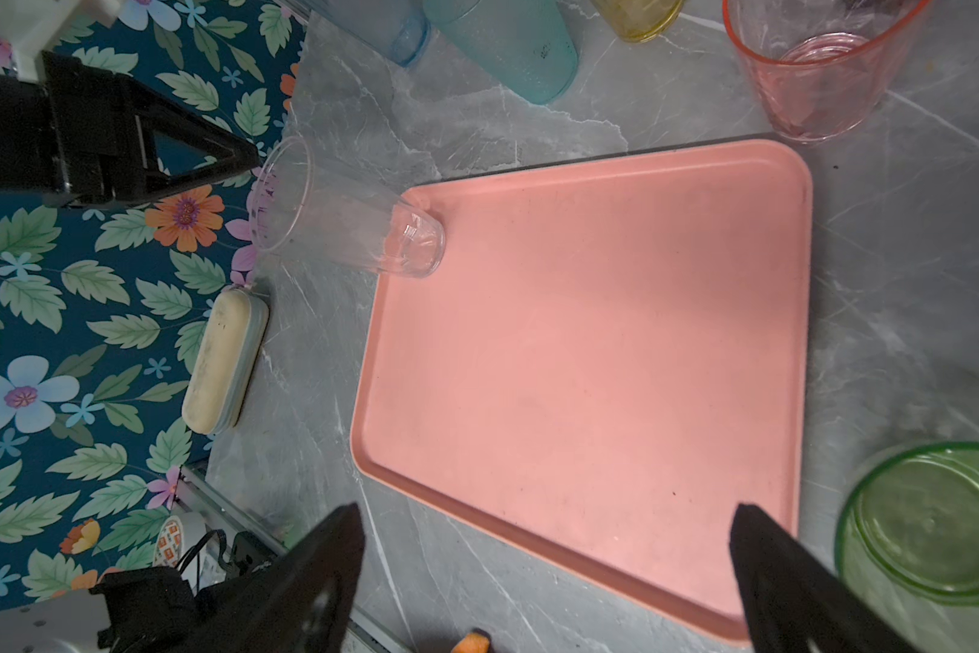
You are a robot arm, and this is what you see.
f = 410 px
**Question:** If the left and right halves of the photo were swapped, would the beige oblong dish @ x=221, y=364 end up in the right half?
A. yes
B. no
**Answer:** A

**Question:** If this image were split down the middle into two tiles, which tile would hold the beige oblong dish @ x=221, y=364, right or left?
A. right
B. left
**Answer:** B

